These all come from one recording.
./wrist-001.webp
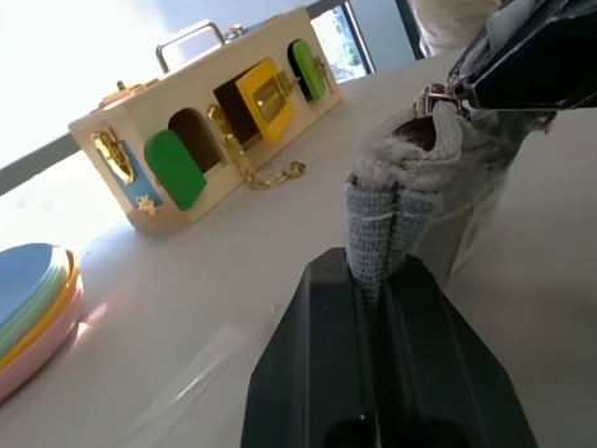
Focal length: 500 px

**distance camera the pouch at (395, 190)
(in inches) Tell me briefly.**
3.0 inches.

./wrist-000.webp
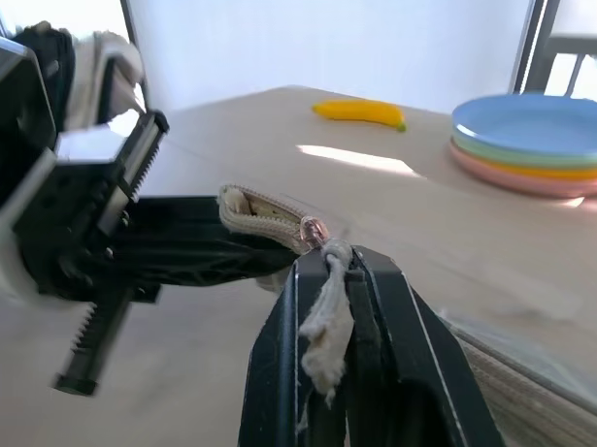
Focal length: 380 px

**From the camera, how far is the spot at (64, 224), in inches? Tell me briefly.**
It's roughly 4.8 inches from the lens.

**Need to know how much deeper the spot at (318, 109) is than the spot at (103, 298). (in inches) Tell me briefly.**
Estimated 19.2 inches.

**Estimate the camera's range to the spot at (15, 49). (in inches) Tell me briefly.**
4.6 inches.

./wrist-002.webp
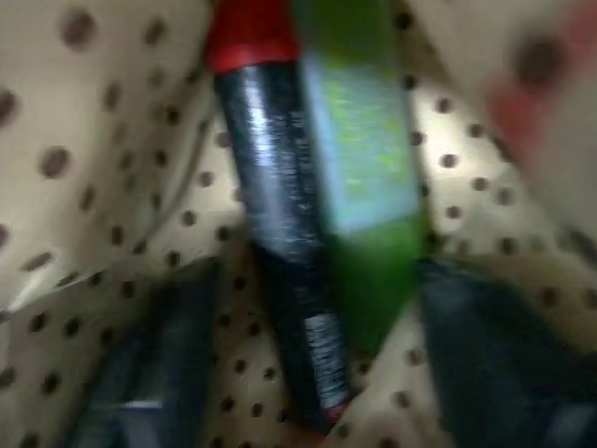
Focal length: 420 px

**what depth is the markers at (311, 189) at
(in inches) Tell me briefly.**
3.7 inches from the camera.

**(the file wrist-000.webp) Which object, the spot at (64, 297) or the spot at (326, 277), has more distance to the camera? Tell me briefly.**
Farther: the spot at (64, 297)

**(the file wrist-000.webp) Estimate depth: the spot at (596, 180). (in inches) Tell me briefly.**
The spot at (596, 180) sits about 13.8 inches away.

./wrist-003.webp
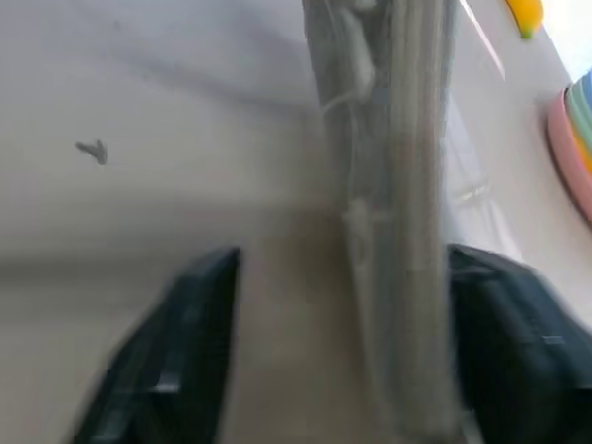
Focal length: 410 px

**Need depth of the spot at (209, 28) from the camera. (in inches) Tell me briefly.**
It's 6.5 inches away.

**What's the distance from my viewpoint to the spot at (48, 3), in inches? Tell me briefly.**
It's 5.0 inches away.

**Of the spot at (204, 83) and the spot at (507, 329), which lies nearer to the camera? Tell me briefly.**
Closer: the spot at (507, 329)

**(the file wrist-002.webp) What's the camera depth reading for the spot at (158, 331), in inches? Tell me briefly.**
Roughly 2.8 inches.

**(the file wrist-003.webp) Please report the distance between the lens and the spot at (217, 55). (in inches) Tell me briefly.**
I'd estimate 6.4 inches.

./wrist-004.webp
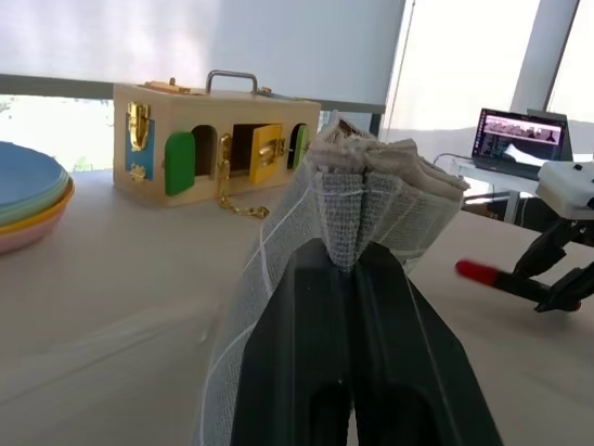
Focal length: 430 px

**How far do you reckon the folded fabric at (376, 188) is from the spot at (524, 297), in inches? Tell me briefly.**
roughly 13.3 inches

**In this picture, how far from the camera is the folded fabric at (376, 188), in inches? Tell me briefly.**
Roughly 3.1 inches from the viewpoint.

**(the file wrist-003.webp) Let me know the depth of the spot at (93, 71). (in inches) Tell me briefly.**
The depth is 5.0 inches.

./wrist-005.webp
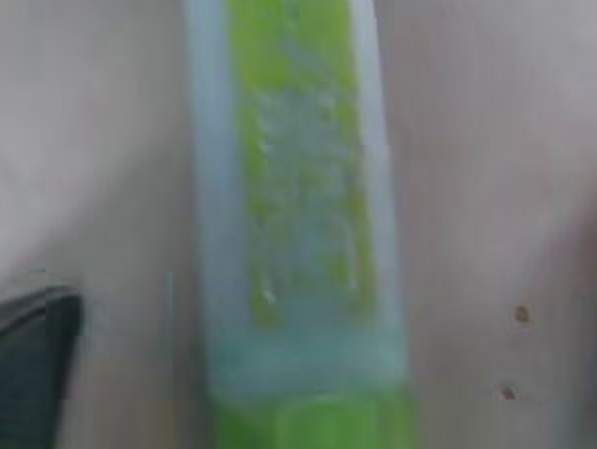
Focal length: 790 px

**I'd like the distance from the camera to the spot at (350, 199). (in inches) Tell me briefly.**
About 3.8 inches.

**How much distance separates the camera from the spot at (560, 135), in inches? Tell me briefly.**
Around 4.5 inches.

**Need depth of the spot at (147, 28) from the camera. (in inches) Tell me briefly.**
I'd estimate 4.1 inches.

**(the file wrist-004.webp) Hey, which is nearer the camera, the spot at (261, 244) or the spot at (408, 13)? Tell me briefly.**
The spot at (261, 244) is in front.

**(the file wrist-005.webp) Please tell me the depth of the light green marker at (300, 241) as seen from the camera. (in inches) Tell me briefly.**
Somewhere near 3.7 inches.

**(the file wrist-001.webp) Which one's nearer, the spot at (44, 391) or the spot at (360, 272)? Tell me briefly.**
the spot at (360, 272)

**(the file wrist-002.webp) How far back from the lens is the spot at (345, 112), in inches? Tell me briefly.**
Approximately 3.5 inches.

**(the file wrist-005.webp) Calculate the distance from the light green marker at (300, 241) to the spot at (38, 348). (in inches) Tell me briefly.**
It comes to 1.3 inches.

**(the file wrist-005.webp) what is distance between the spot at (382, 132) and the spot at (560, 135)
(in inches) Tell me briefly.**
1.2 inches

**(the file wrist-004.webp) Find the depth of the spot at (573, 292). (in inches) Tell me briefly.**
Its depth is about 13.2 inches.

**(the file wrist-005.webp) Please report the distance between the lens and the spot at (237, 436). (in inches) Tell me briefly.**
Maybe 3.6 inches.

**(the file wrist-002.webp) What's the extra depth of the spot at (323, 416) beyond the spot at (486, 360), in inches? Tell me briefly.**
I'd say 1.3 inches.

